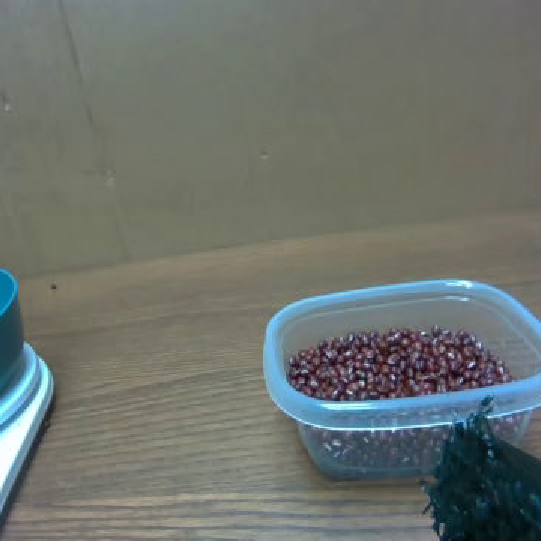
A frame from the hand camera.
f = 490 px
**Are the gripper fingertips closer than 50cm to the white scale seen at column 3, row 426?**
yes

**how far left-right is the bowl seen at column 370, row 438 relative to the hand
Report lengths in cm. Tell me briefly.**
For the bowl seen at column 370, row 438: 8.4cm right.

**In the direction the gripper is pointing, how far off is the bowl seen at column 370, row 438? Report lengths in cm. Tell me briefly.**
Around 12.3cm to go.

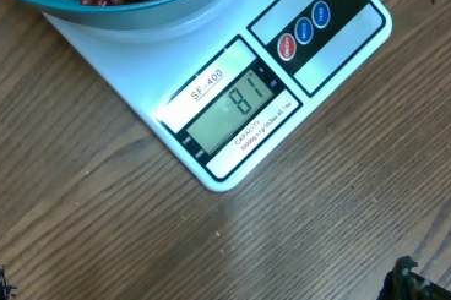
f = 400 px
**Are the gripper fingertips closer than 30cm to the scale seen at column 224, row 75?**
yes

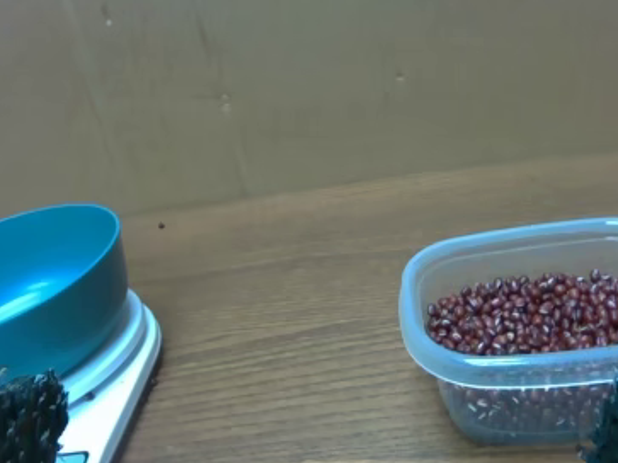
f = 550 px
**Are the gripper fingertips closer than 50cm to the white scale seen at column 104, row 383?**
yes

